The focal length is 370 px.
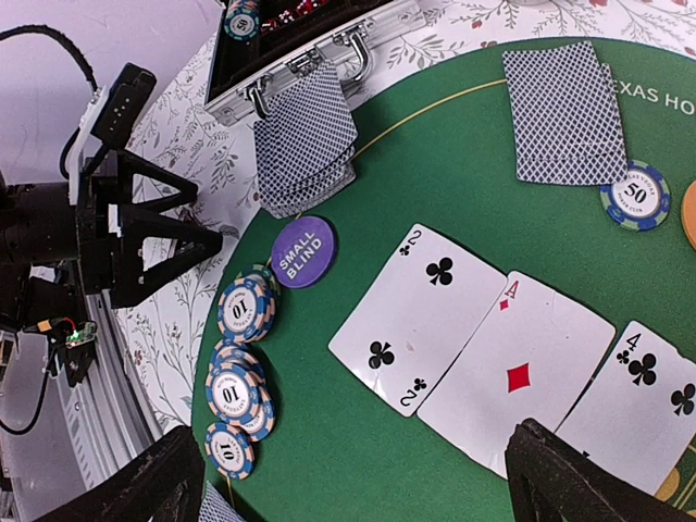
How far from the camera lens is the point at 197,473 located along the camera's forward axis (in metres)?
0.093

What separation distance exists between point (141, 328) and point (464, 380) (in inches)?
10.82

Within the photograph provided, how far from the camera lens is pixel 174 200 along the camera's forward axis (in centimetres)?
29.3

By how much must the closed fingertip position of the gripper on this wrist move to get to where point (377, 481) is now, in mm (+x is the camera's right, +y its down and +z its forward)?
(13, 61, 73)

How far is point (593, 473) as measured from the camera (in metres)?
0.058

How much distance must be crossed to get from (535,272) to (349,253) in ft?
0.341

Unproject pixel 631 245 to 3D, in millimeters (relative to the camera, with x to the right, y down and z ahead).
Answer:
(136, -6, 144)

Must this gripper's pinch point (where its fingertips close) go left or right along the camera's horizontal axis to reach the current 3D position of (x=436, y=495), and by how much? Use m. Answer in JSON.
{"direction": "right", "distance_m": 0.040}

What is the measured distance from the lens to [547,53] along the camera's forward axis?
0.619 feet

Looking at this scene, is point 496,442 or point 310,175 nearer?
point 496,442

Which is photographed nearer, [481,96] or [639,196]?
[639,196]

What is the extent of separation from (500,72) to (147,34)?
1.642 feet

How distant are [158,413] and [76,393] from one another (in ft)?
0.579

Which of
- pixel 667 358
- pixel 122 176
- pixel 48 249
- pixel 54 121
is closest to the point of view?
pixel 667 358

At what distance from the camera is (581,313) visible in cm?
14.7

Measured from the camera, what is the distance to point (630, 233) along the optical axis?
14.6 centimetres

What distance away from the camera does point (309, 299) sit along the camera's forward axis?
218mm

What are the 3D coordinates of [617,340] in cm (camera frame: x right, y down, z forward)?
(12.2, 3.7, 13.6)

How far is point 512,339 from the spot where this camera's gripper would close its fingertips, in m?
0.100

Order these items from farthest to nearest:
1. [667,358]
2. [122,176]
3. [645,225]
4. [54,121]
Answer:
[54,121] > [122,176] > [645,225] > [667,358]

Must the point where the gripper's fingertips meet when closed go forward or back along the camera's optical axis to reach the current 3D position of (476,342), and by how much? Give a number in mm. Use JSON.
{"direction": "forward", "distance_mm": 73}

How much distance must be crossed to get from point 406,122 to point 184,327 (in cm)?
22.2

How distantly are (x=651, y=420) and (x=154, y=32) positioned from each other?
0.667 meters

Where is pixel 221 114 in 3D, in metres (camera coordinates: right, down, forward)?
(-0.117, -0.131, 0.306)

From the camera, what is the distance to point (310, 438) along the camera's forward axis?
7.48 inches

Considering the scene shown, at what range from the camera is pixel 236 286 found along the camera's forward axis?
226 mm

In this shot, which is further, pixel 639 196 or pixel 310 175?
pixel 310 175
